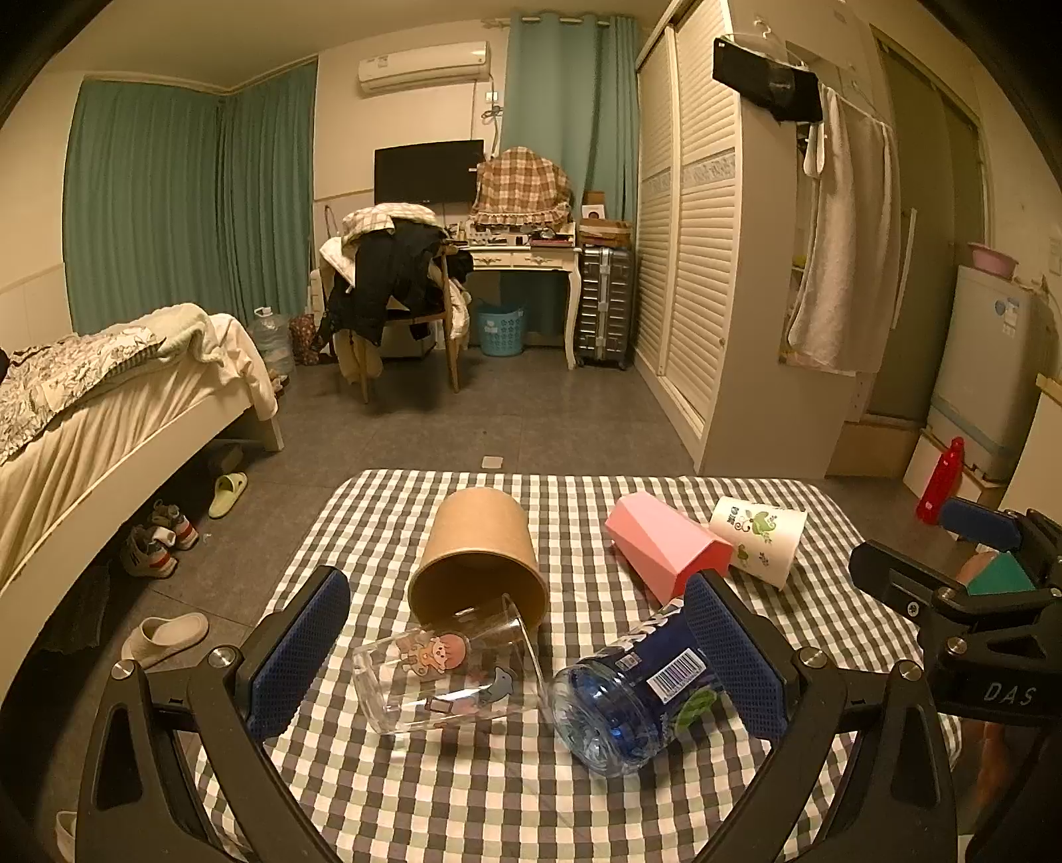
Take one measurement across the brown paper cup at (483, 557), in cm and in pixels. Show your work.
Actual size ≈ 6.8 cm
Edges: (423, 554), (536, 560)
Size in pixels = √((536 − 423)² + (560 − 554)²) = 113 px
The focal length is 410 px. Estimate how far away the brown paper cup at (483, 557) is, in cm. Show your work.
Distance from the camera = focal length × actual size ÷ size in pixels = 410 × 6.8 ÷ 113 = 24.7 cm
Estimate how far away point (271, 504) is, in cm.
119.9
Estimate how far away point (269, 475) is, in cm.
135.6
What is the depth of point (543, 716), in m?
0.213
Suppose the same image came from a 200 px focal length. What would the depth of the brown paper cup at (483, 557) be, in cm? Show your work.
Distance from the camera = focal length × actual size ÷ size in pixels = 200 × 6.8 ÷ 113 = 12.0 cm
